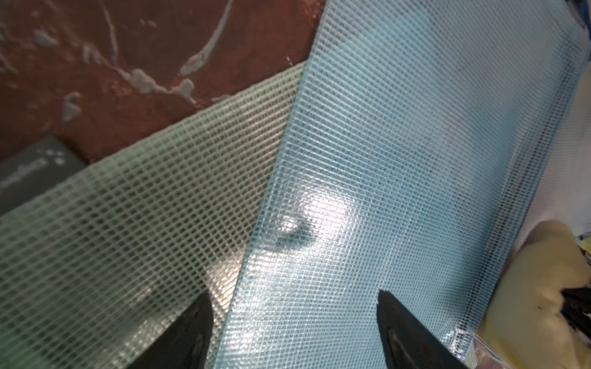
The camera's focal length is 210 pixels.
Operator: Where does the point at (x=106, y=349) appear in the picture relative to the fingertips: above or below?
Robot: below
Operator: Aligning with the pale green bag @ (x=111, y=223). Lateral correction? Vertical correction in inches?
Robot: 2.9 inches to the left, then 1.5 inches up
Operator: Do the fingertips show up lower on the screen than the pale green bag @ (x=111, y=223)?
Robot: yes
